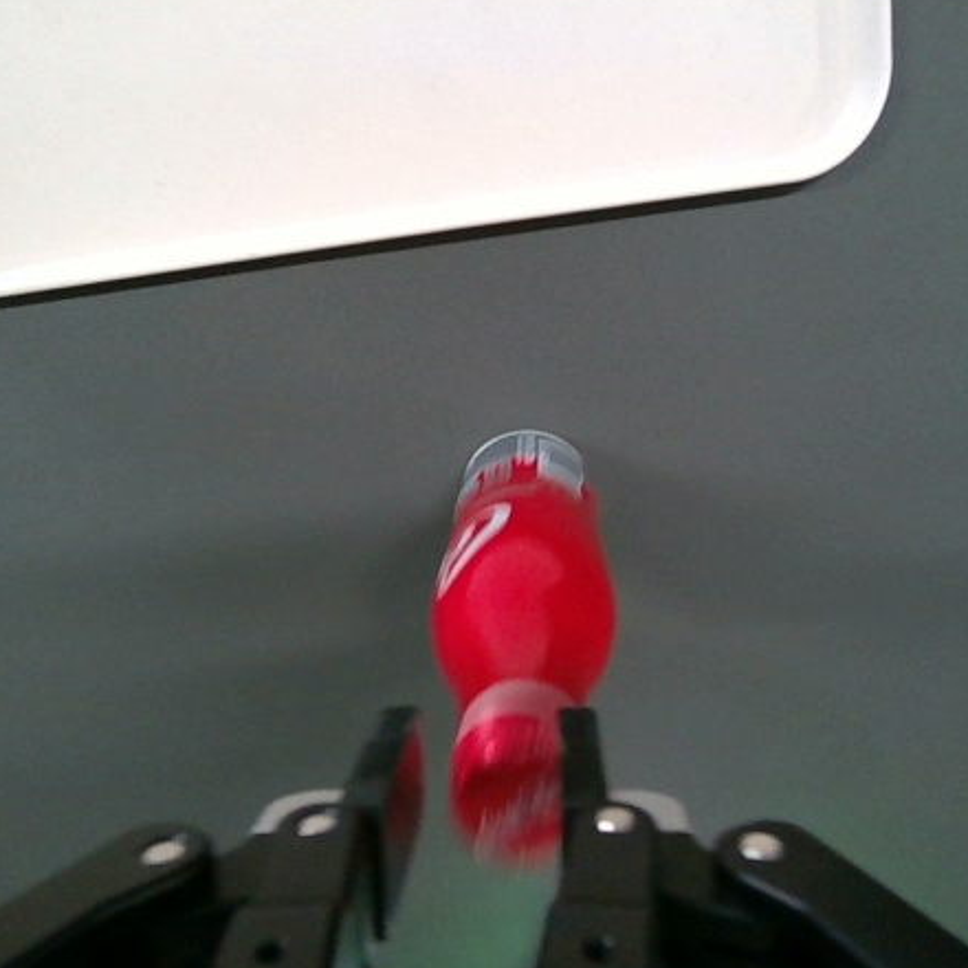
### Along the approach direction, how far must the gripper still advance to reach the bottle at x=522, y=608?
The bottle at x=522, y=608: 5.8cm.

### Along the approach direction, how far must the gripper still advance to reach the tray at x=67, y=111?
The tray at x=67, y=111: 15.9cm.

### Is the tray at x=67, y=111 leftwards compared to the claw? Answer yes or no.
yes

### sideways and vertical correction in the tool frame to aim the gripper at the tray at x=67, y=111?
Move the gripper 15.3cm left and 15.8cm up.

